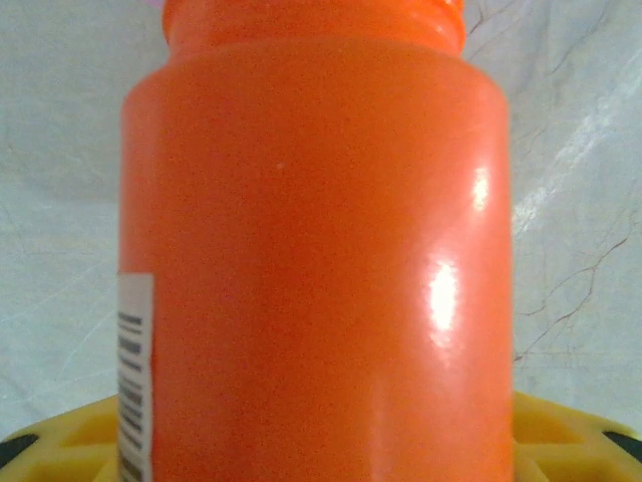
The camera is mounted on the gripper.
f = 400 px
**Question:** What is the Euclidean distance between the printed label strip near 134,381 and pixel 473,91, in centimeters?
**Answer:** Approx. 5.9cm.

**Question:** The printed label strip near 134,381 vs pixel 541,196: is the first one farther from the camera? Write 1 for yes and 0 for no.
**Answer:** 0

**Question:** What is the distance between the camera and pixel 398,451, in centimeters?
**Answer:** Approx. 4.5cm.

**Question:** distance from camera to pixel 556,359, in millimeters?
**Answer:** Approx. 137mm.

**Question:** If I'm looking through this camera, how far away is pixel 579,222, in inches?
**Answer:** Approx. 4.5in.

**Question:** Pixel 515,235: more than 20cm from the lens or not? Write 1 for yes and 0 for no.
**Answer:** 0

